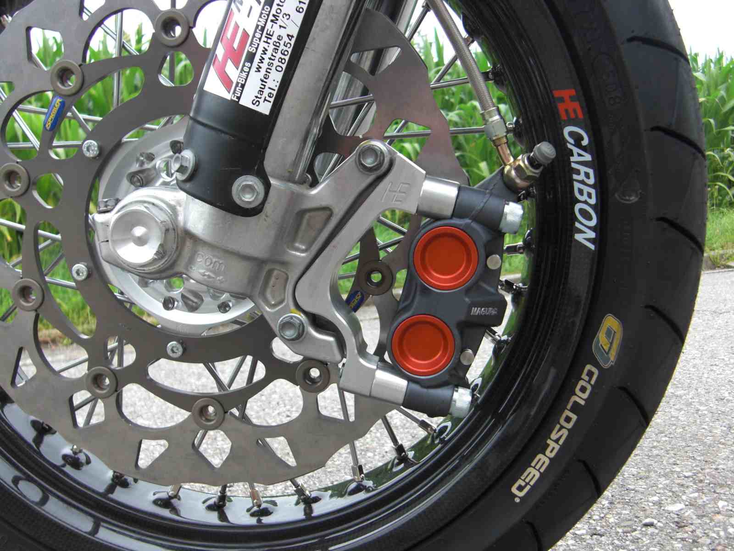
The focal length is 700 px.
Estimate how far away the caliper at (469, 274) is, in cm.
38.4
